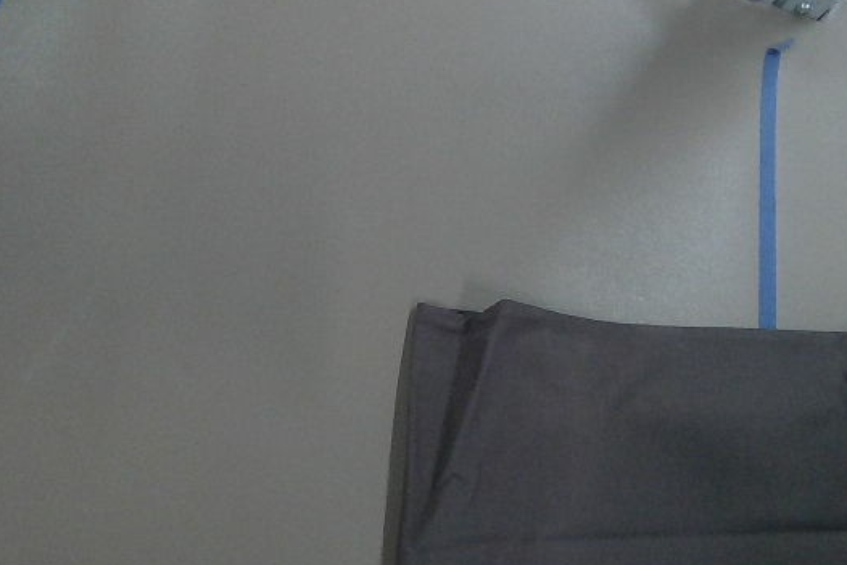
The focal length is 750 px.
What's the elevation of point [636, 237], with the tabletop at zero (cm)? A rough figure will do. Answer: 0 cm
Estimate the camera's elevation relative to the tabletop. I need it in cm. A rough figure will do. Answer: 33 cm
